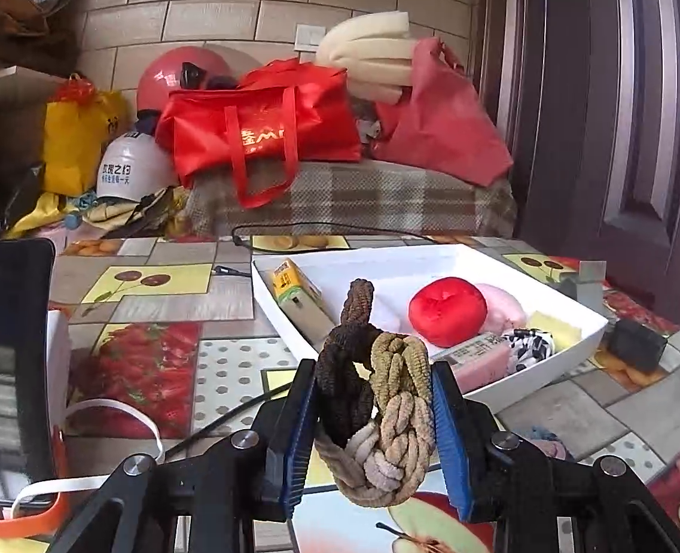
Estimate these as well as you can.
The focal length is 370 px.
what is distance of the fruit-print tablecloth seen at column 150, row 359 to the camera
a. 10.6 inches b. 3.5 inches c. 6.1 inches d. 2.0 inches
a

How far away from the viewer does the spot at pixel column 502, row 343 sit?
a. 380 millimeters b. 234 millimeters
b

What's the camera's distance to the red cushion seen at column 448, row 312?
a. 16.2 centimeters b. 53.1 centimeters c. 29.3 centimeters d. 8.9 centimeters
c

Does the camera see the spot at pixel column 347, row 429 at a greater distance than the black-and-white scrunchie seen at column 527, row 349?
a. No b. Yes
a

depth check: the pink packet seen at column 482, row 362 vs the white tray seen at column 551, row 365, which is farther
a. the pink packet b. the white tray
b

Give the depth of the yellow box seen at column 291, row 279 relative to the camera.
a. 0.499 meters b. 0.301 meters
b

